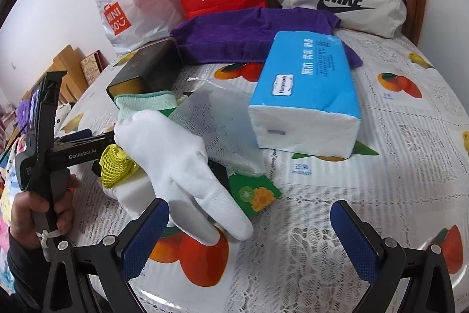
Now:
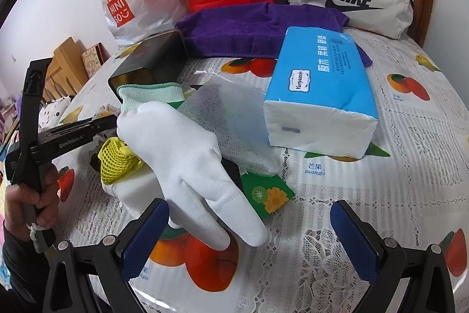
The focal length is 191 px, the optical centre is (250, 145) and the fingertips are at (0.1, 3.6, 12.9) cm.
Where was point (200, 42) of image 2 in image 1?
[194, 49]
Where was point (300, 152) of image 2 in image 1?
[287, 153]
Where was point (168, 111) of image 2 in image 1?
[160, 118]
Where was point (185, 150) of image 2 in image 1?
[175, 153]
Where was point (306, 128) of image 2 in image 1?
[290, 130]
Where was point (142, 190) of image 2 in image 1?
[139, 192]
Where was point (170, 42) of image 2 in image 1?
[164, 50]
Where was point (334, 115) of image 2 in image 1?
[316, 117]
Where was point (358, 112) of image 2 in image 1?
[339, 112]
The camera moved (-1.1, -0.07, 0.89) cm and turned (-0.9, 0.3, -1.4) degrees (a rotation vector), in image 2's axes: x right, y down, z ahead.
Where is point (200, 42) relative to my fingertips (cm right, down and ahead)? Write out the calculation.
Match in image 1: (194, 49)
Lens distortion: too large to triangulate
Depth by eye ≈ 26.7 cm
Right of the camera ≈ -8.0 cm
Down from the camera ≈ -16.6 cm
Offset = (right, down, depth) - fingertips = (-8.0, -16.6, 26.7) - (0.1, 3.6, 12.9) = (-8.1, -20.2, 13.8) cm
Between the fingers? no
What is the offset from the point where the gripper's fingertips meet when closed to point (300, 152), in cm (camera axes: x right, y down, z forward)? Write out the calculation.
Match in image 1: (287, 153)
Lens distortion: small
Corrected for the turn = (287, 153) rotated by (0.9, -0.3, 1.4) degrees = (286, 151)
Shift in x = 286 - 300 = -14 px
Pixels from centre = 286 - 250 = 36 px
Depth = (focal length · move right - pixels from centre · move ahead) / shift = (191 · (-1.1) - 36 · 0.89) / (-14) = (-210.1 - 32.04) / (-14) = -242.14 / (-14) = 17.3 cm
Right of the camera ≈ 4.7 cm
Down from the camera ≈ 0.7 cm
Offset = (right, down, depth) - fingertips = (4.7, 0.7, 17.3) - (0.1, 3.6, 12.9) = (4.6, -2.9, 4.4) cm
Between the fingers? no
